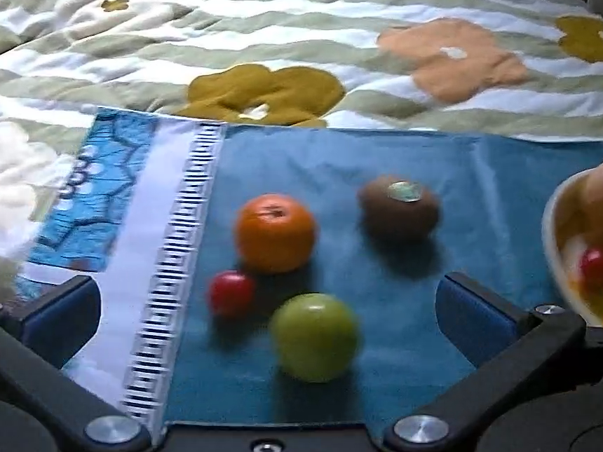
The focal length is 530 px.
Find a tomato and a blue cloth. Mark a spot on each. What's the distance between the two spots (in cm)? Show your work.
Tomato: pixel (231, 293), depth ~ 33.2 cm
Blue cloth: pixel (417, 376), depth ~ 30.4 cm
Difference across the image ~ 12.9 cm
Depth difference = 33.2 - 30.4 = 2.8 cm
Distance = sqrt(difference across the image**2 + depth difference**2) = sqrt(12.9**2 + 2.8**2) = 13.2 cm
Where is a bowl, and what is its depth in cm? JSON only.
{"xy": [557, 236], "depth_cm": 36.5}
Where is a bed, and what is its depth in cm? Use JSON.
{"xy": [417, 40], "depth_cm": 97.3}
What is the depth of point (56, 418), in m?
0.063
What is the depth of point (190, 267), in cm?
37.5
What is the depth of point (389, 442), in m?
0.060
